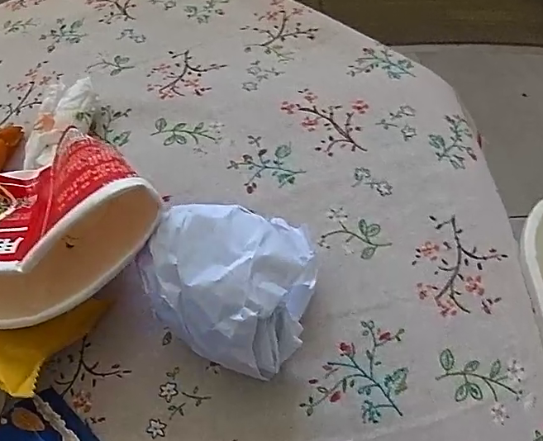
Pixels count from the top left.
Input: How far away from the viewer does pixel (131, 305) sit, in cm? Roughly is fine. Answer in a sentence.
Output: Pixel (131, 305) appears at a camera distance of 25cm.
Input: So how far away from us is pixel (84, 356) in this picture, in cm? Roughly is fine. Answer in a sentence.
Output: From where the picture was taken, pixel (84, 356) is about 24cm away.
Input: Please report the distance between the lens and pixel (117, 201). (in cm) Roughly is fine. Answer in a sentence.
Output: The range from the camera to pixel (117, 201) is 20cm.
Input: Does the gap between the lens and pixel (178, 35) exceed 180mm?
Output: Yep
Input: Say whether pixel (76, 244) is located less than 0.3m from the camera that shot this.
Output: Yep
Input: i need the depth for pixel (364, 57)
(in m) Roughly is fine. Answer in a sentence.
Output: Seen from the camera, pixel (364, 57) lies at a depth of 0.35m.
